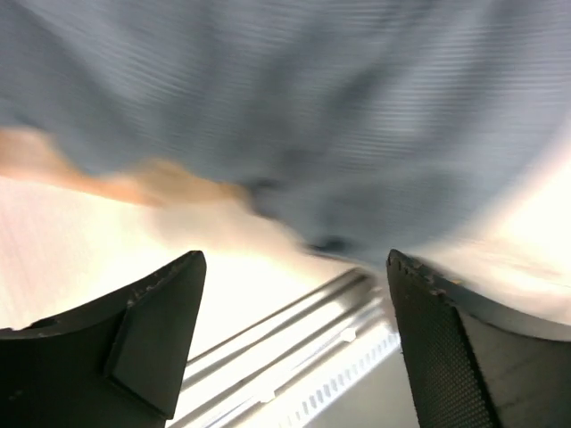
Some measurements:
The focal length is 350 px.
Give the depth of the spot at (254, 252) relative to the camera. The spot at (254, 252) sits about 34.0 cm away.
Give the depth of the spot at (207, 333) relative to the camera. The spot at (207, 333) sits about 31.2 cm away.
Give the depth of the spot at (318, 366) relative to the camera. The spot at (318, 366) sits about 38.5 cm away.
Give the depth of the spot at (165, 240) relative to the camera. The spot at (165, 240) sits about 29.1 cm away.
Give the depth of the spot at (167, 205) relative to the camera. The spot at (167, 205) sits about 29.3 cm away.
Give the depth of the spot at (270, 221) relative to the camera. The spot at (270, 221) sits about 35.1 cm away.
